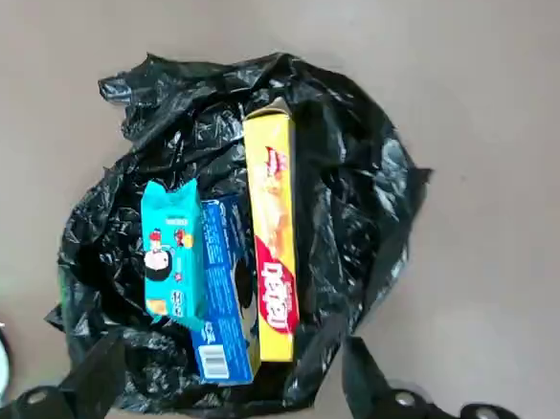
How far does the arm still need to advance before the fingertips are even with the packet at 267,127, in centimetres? Still 13 cm.
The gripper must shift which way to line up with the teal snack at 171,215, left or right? Left.
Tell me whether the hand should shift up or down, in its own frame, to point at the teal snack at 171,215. Shift up.
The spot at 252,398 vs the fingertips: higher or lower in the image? The spot at 252,398 is lower in the image.
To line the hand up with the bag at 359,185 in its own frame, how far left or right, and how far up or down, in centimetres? It's 9 cm right and 6 cm up in the gripper's frame.
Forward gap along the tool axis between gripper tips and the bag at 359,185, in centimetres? About 15 cm.
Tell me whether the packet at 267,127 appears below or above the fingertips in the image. The packet at 267,127 appears above the fingertips in the image.
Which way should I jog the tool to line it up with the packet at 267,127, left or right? The answer is right.
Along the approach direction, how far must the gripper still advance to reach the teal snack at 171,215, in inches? Still 6 in.
